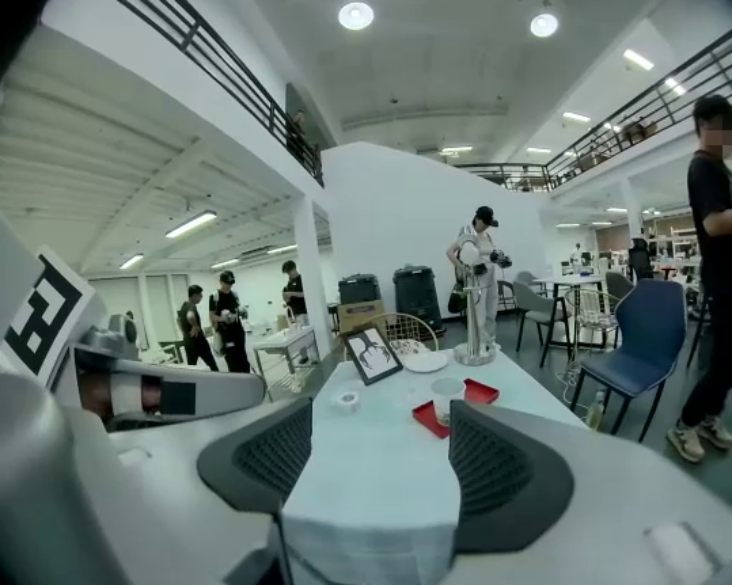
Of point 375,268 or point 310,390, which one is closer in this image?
point 310,390

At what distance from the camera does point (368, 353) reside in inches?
26.84

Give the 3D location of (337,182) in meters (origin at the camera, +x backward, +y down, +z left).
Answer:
(-3.470, -1.974, 0.527)

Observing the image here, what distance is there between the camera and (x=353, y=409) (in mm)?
476

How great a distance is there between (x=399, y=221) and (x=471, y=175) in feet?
5.110

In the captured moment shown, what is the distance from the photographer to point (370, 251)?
3374mm

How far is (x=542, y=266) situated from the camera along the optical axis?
2915 millimetres

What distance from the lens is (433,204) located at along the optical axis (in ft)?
10.392

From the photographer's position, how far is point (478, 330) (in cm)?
62.5

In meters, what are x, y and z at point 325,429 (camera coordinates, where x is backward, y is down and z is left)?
(-0.422, 0.319, 0.100)

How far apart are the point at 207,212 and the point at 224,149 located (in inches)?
48.28

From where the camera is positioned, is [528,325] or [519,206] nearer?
[528,325]

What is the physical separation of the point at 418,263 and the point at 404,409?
2.978 meters

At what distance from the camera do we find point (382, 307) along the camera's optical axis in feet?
8.889

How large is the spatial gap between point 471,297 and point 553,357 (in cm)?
177.6

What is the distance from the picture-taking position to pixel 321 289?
291.6 cm

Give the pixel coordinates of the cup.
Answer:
[448,397]

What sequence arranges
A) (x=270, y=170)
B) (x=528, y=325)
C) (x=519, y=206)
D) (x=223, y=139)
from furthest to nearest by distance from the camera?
(x=519, y=206), (x=528, y=325), (x=270, y=170), (x=223, y=139)
